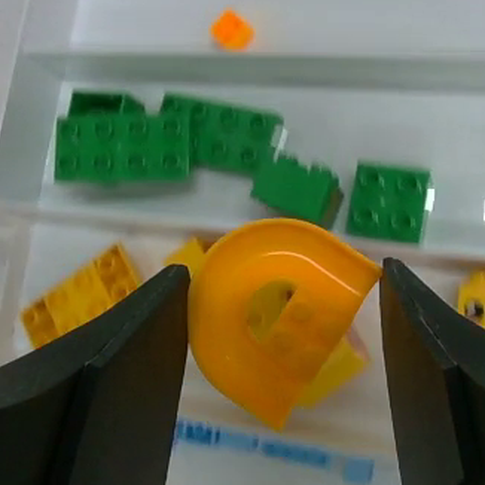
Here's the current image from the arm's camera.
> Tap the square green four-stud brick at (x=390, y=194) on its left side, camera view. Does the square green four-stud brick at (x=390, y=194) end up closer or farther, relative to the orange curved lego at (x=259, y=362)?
farther
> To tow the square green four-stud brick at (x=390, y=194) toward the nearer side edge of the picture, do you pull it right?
yes
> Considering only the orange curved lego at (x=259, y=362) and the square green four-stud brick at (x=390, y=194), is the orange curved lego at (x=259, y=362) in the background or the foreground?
the foreground
